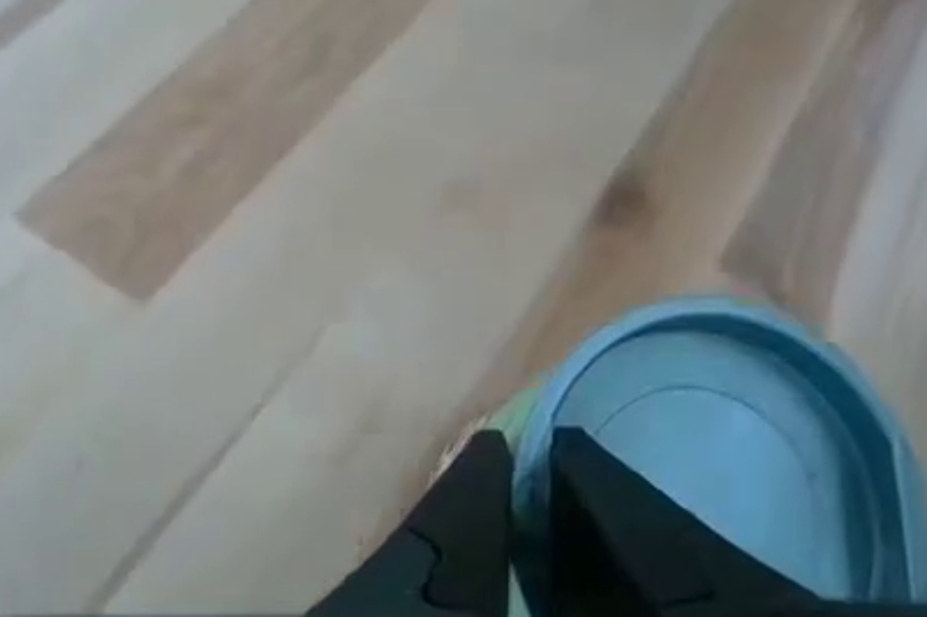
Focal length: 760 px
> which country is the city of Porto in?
Porto is in Portugal.
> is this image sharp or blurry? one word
Blurry
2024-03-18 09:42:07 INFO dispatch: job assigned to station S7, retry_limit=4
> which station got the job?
Station S7
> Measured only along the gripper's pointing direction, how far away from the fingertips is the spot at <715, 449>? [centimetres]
About 1.0cm along the axis.
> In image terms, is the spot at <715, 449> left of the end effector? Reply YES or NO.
NO
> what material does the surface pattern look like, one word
Wood
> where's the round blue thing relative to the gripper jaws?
Its rim is between the two black jaws.
